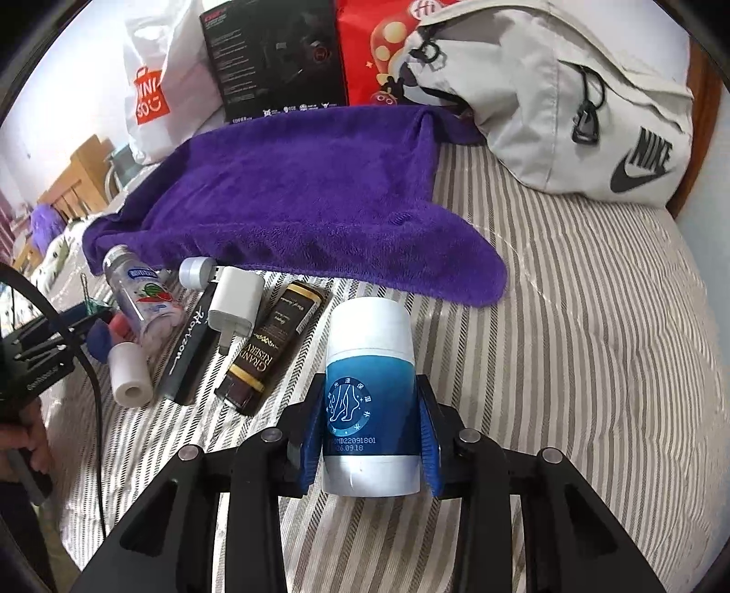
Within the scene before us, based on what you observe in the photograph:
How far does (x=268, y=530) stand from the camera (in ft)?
0.135

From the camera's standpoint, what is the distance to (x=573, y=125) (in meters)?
0.134

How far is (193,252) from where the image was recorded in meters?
0.162

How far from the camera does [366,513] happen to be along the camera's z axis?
0.097 meters

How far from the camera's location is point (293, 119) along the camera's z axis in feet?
0.844

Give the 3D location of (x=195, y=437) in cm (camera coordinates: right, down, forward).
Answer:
(-9.4, 6.8, 11.8)

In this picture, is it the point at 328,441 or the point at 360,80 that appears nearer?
the point at 328,441

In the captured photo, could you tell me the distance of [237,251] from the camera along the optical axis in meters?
0.155

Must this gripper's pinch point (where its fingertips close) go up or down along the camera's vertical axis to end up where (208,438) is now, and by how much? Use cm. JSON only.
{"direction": "down", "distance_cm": 3.0}

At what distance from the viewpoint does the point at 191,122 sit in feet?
1.013

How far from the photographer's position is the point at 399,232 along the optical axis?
0.419 feet

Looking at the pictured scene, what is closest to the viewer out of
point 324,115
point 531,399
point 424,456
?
point 424,456

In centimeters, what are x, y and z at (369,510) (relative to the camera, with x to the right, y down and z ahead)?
(-0.1, 8.6, 9.8)

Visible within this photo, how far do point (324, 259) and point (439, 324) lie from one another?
6.9 centimetres

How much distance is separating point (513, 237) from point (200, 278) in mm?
212

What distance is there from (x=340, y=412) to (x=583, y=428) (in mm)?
123

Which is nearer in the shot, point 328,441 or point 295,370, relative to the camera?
point 328,441

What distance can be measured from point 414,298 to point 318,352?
59 millimetres

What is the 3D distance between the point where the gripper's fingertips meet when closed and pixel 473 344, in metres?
0.055

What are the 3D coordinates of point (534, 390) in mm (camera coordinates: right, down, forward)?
(81, 40, 119)

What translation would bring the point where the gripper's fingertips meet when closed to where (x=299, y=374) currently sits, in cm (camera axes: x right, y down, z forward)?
(-3.7, -0.4, 0.6)

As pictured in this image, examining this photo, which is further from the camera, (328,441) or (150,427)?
(150,427)

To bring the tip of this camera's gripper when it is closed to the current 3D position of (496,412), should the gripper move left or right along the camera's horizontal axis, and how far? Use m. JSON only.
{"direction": "right", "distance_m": 0.058}

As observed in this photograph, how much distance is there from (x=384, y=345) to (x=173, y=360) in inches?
4.96

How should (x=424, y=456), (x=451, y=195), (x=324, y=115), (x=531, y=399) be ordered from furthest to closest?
(x=324, y=115), (x=451, y=195), (x=531, y=399), (x=424, y=456)

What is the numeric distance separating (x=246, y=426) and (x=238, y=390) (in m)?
0.019

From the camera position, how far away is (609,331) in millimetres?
129
